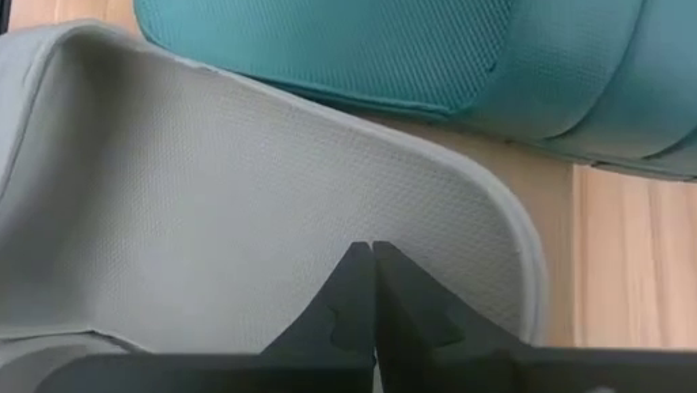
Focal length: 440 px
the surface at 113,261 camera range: 14.0 cm
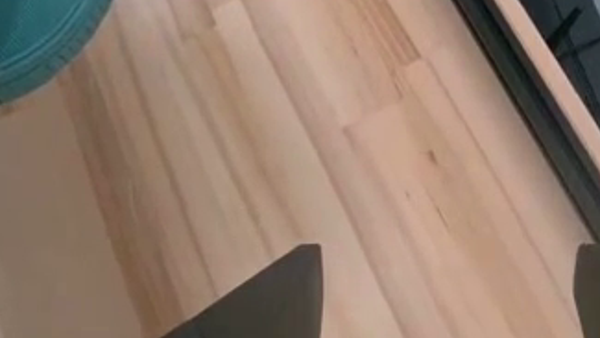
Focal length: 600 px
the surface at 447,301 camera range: 35.9 cm
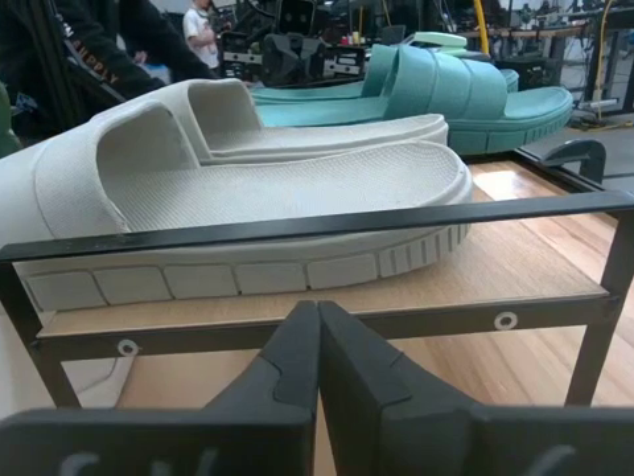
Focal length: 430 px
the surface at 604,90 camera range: 389.7 cm
